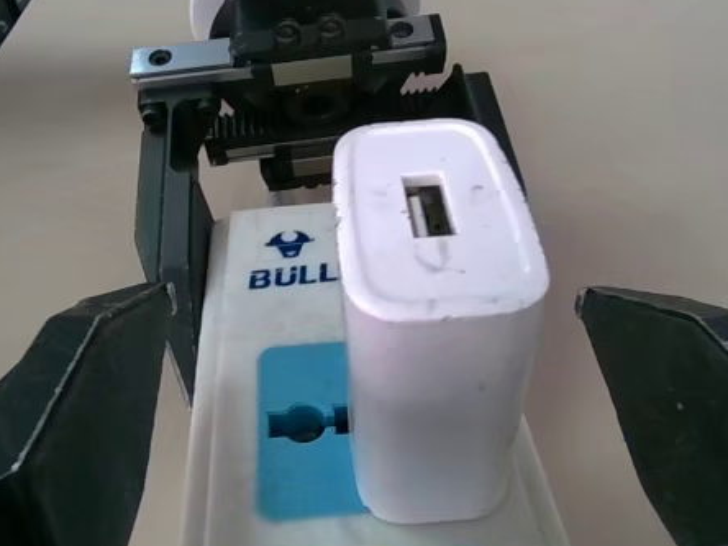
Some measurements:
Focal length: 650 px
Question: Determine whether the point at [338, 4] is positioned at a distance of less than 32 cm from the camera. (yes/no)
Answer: Yes.

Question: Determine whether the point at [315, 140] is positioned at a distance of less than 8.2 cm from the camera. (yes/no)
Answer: No.

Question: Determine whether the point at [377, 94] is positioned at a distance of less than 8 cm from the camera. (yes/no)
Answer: No.

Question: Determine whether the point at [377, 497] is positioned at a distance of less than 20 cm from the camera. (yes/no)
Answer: Yes.

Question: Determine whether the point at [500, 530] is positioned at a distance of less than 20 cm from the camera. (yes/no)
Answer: Yes.

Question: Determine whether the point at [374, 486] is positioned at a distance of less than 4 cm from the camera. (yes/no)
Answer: No.

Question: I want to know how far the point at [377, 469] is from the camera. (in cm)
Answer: 9.1

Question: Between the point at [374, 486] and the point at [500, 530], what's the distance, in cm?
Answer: 2.0

